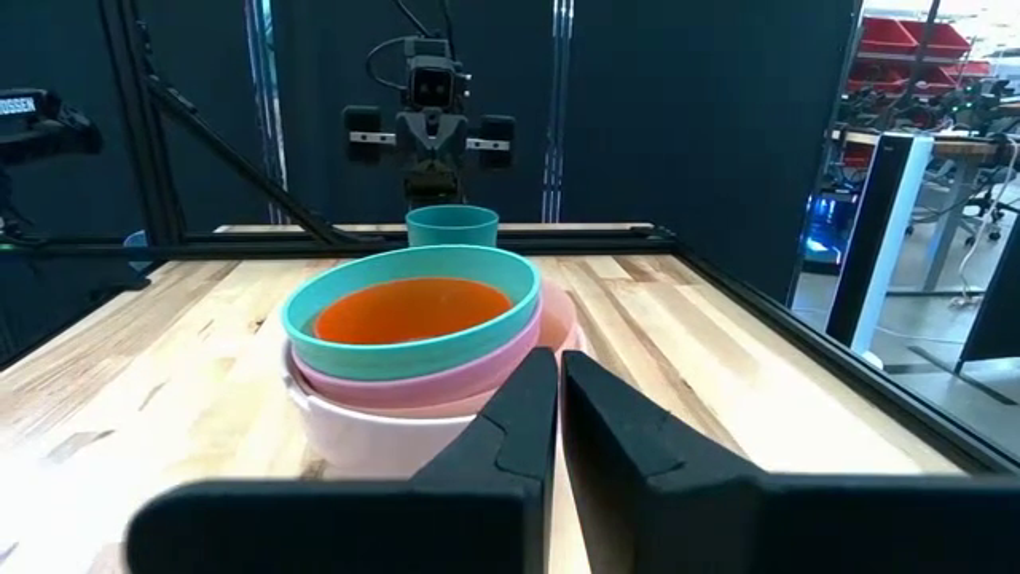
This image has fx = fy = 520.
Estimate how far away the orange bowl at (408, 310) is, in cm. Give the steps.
Real size ≈ 12.2 cm
Opposite edges: (314, 323), (504, 296)
Size in pixels = √((504 − 314)² + (323 − 296)²) = 192 px
Distance from the camera = focal length × real size / size in pixels = 520 × 12.2 / 192 = 33.0 cm
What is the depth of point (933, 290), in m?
2.99
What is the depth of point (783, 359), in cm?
48.8
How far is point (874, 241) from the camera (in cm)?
218.6
